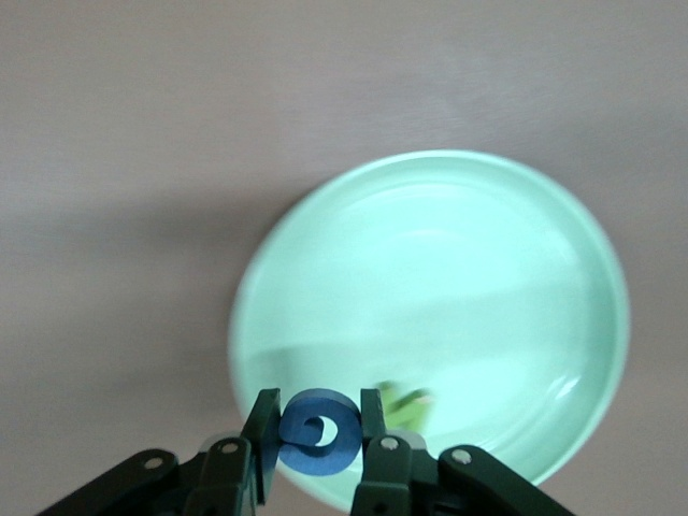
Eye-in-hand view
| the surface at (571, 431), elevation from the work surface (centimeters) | 2.1 |
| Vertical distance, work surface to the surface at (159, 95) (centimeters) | 0.0 |
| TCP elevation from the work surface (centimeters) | 6.8 |
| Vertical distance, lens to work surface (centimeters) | 21.7 |
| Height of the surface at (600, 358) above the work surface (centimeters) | 1.9 |
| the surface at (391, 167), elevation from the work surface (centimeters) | 1.7 |
